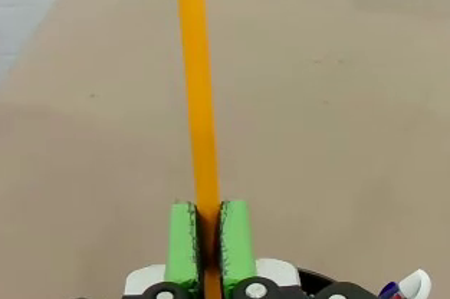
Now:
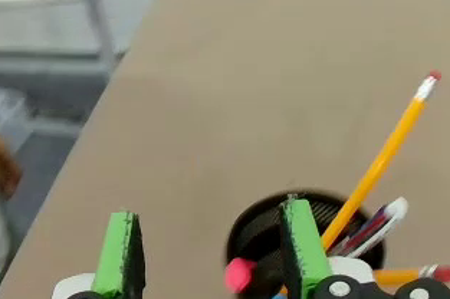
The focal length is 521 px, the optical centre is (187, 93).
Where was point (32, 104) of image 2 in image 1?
out of view
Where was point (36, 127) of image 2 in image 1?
out of view
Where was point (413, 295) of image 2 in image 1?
on the gripper
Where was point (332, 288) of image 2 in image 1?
on the gripper
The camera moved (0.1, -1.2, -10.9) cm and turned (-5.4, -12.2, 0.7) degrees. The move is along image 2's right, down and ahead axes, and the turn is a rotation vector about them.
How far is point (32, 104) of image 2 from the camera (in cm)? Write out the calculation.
Match in image 1: out of view, so can't triangulate
Depth by eye ~ 204.6 cm
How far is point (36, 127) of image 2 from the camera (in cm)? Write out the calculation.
Match in image 1: out of view, so can't triangulate
Depth by eye ~ 192.1 cm
